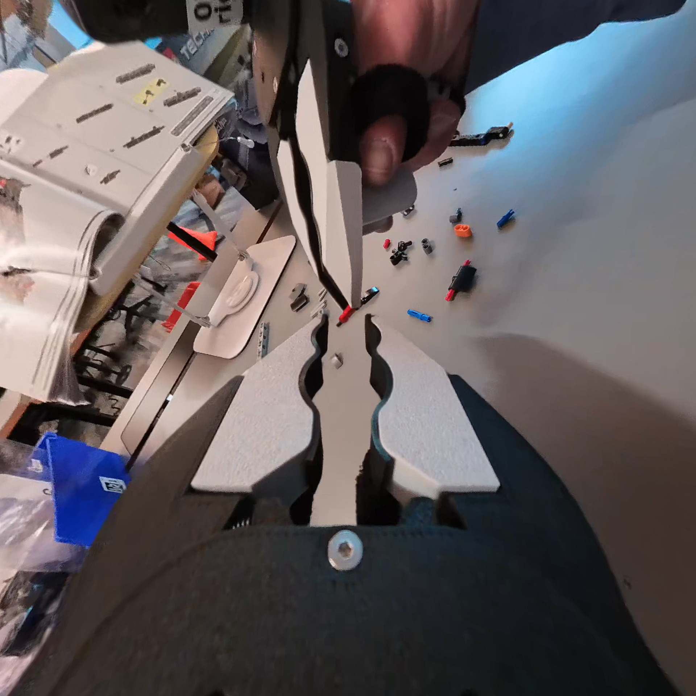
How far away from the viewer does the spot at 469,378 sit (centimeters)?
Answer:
It's roughly 21.4 cm from the lens.
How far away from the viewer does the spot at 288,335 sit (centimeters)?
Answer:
It's roughly 37.0 cm from the lens.
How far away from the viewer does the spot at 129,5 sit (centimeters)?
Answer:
It's roughly 12.2 cm from the lens.
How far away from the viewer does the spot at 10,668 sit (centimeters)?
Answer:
It's roughly 25.5 cm from the lens.
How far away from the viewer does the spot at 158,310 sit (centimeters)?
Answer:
It's roughly 343.8 cm from the lens.
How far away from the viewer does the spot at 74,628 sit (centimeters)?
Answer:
It's roughly 4.4 cm from the lens.
